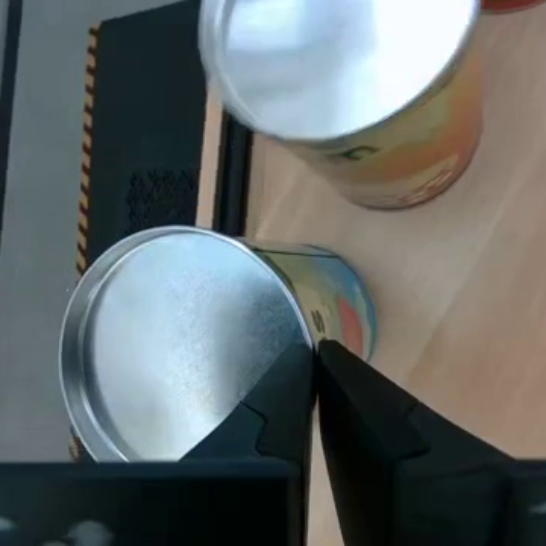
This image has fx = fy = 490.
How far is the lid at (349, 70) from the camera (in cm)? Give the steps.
True span ≈ 5.8 cm
Opposite edges: (207, 70), (445, 70)
Span in the image = 445 - 207 = 238 px
Depth = focal length · true span / span in the image = 490 · 5.8 / 238 = 11.9 cm
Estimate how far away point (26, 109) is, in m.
1.682
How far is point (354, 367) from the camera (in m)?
0.090
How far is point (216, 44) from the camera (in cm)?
12.5
